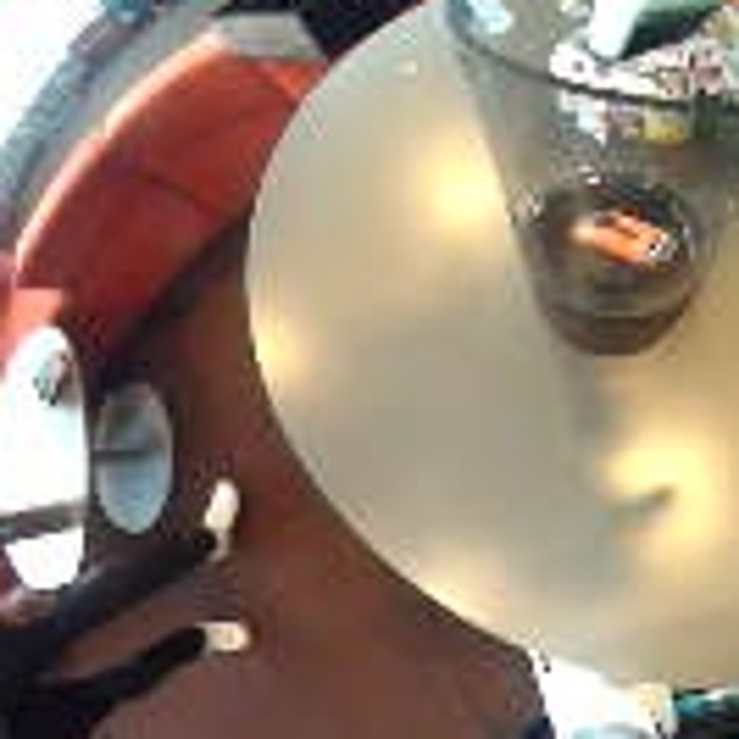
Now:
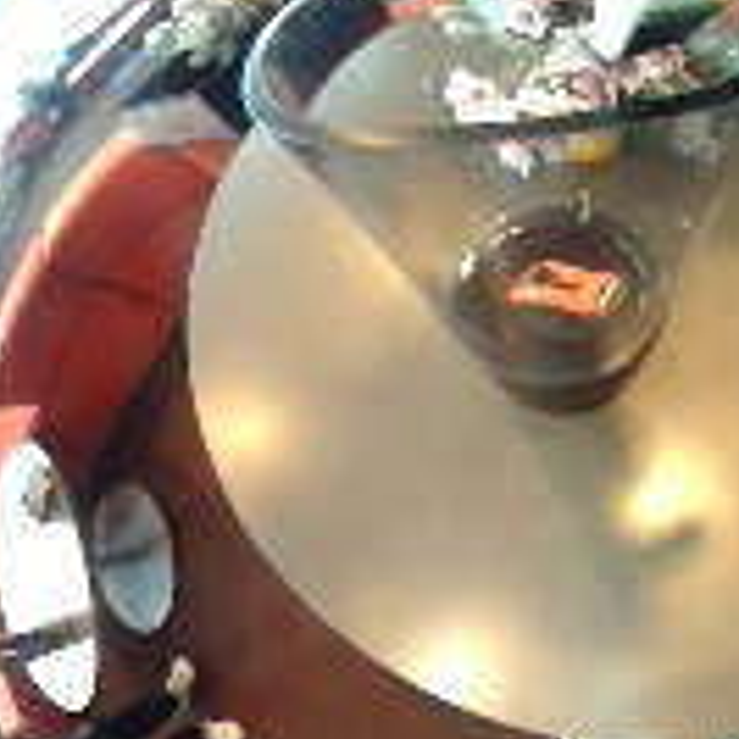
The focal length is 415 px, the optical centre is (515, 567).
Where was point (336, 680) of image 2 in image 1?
[319, 607]
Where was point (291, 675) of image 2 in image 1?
[276, 595]
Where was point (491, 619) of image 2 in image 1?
[495, 536]
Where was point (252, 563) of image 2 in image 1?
[255, 480]
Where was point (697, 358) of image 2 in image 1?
[721, 334]
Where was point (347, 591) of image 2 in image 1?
[364, 491]
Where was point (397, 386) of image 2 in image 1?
[446, 310]
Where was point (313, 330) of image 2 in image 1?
[376, 248]
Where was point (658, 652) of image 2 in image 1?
[642, 592]
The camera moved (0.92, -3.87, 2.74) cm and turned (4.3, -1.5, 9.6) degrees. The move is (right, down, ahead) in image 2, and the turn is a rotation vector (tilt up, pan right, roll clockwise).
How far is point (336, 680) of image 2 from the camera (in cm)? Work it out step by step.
In image 1: (319, 607)
Lens distortion: too large to triangulate
Depth by eye: about 126.7 cm
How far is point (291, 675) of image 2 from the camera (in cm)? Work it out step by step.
In image 1: (276, 595)
Lens distortion: too large to triangulate
Depth by eye: about 129.0 cm
